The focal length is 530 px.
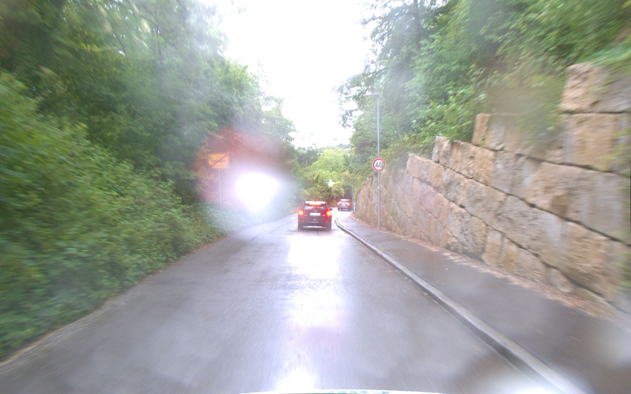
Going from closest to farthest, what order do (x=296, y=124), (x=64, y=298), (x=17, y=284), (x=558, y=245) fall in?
1. (x=17, y=284)
2. (x=64, y=298)
3. (x=558, y=245)
4. (x=296, y=124)

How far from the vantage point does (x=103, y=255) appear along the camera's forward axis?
300 inches

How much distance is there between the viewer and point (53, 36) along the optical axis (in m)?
5.29

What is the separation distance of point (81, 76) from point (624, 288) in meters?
18.2

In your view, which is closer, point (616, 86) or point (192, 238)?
point (616, 86)

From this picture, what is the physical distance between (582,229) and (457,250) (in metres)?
5.63

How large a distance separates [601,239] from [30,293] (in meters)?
6.78

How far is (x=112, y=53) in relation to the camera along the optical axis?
583cm

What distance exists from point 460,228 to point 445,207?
160 cm

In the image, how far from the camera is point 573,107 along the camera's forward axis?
301 inches

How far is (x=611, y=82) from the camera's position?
6.69m

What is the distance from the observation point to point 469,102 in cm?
1235

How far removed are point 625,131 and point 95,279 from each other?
7.24 m

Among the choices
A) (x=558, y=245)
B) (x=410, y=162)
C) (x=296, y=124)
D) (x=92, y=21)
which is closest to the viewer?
(x=92, y=21)

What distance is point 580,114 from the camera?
7.38 m

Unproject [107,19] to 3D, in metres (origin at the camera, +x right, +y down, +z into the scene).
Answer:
(-2.28, -1.77, 5.67)

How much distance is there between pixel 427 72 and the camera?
838 inches

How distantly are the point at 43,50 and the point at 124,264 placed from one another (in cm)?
825

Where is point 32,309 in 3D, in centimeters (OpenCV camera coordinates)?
(-313, 120, 575)

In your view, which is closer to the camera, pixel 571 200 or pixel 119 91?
pixel 571 200

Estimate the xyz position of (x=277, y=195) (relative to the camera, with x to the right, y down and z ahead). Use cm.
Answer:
(-357, 13, 4379)

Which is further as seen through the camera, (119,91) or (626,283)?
(119,91)

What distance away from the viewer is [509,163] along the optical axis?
9.84 metres
